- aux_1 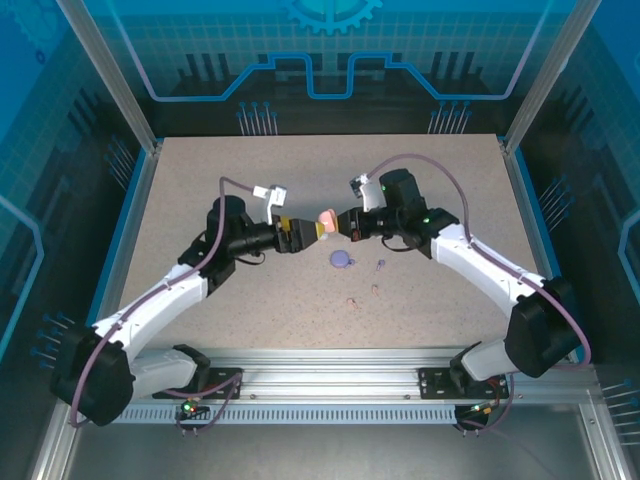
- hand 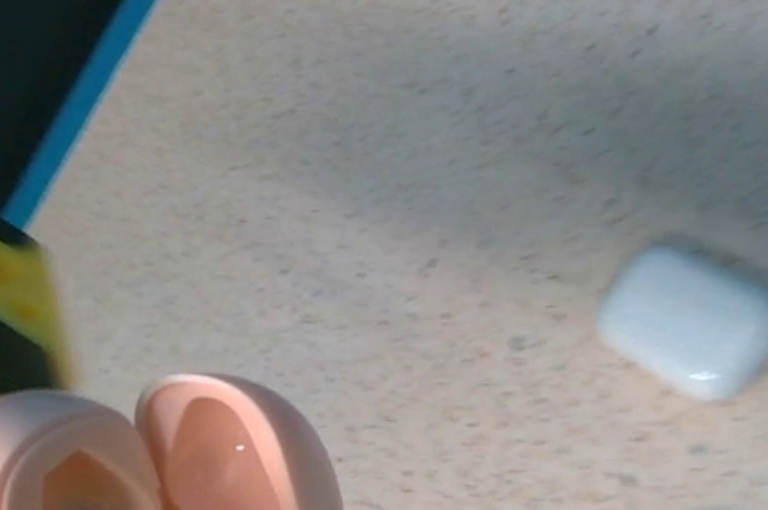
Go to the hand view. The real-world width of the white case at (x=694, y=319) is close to 0.059 m.
